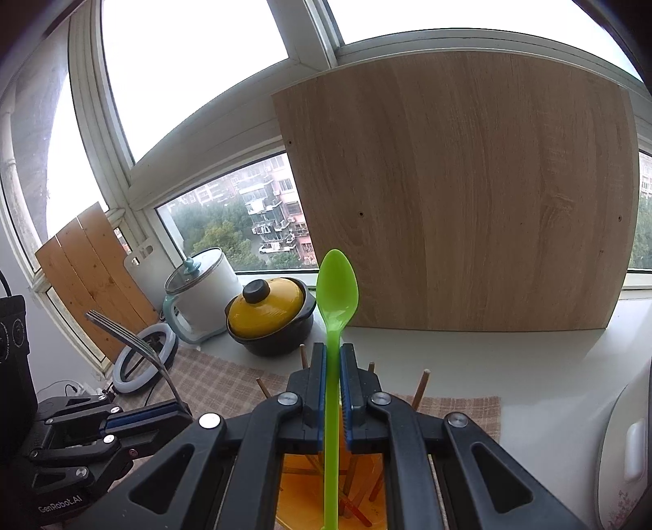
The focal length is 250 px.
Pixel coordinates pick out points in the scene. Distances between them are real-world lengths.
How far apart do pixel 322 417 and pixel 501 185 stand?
1.031ft

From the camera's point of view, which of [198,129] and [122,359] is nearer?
[198,129]

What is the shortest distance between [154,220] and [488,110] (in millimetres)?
884

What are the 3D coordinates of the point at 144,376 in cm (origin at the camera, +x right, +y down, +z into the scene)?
(-42.9, 21.7, 44.0)

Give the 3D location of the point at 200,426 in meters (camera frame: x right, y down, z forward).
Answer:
(-0.039, 0.044, 0.060)

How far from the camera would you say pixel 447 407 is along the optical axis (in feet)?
0.915

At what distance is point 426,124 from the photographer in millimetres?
236

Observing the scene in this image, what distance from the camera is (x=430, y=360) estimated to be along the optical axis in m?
0.352

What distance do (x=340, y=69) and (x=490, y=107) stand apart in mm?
187

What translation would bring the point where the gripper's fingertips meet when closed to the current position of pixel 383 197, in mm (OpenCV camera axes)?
(71, -150, 180)

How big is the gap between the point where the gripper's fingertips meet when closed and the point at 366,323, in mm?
323

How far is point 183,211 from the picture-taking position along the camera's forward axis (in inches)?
25.11

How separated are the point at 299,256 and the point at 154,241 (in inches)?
20.52

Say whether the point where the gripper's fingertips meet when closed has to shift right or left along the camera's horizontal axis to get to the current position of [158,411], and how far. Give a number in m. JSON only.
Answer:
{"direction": "left", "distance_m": 0.092}

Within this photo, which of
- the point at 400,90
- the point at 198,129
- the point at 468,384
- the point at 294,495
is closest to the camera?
the point at 294,495

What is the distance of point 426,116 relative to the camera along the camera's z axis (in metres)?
0.230

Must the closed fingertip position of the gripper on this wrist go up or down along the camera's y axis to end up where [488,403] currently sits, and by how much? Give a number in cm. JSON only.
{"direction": "down", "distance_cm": 12.3}

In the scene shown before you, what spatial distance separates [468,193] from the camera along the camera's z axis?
260 mm

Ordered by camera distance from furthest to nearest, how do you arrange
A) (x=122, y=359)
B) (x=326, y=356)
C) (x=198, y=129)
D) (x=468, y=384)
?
(x=122, y=359), (x=198, y=129), (x=468, y=384), (x=326, y=356)

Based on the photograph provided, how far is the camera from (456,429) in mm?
61

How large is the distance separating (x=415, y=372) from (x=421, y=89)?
1.262 ft

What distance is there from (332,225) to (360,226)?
0.044m

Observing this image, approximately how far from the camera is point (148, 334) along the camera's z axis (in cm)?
60.5

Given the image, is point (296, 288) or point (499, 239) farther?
point (296, 288)

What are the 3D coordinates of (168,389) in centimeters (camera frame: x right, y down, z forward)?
(-35.8, 23.5, 43.9)

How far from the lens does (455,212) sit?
28.1 cm

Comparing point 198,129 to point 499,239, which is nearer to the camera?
point 499,239
